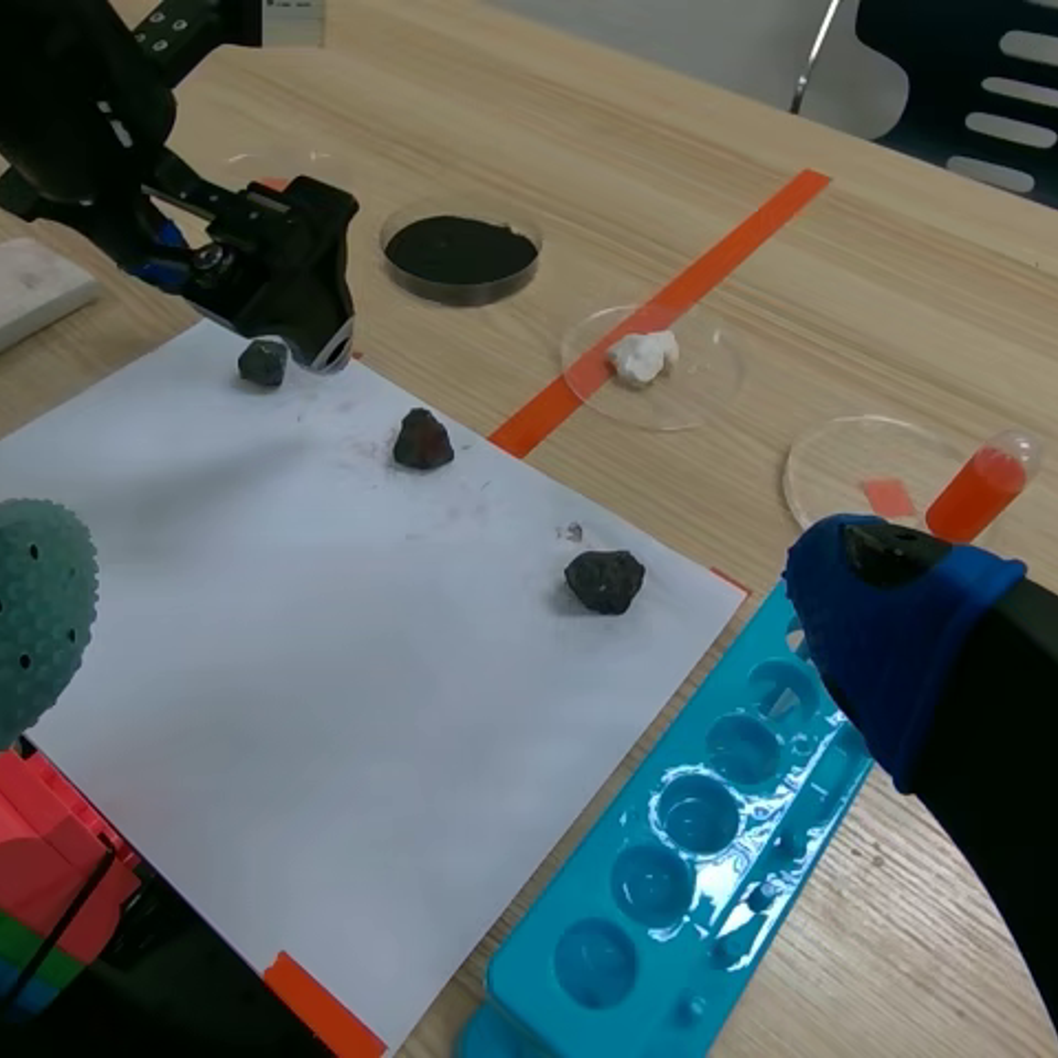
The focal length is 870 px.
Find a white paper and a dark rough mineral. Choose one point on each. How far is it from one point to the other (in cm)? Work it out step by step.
White paper: pixel (347, 704), depth ≈ 30.7 cm
Dark rough mineral: pixel (607, 578), depth ≈ 32.8 cm
Offset across the image ≈ 10.4 cm
Depth offset = 32.8 - 30.7 = 2.1 cm
Straight-line distance = √(offset across the image² + depth offset²) = √(10.4² + 2.1²) = 10.6 cm
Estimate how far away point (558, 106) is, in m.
0.591
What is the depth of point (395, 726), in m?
0.302
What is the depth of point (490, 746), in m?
0.299
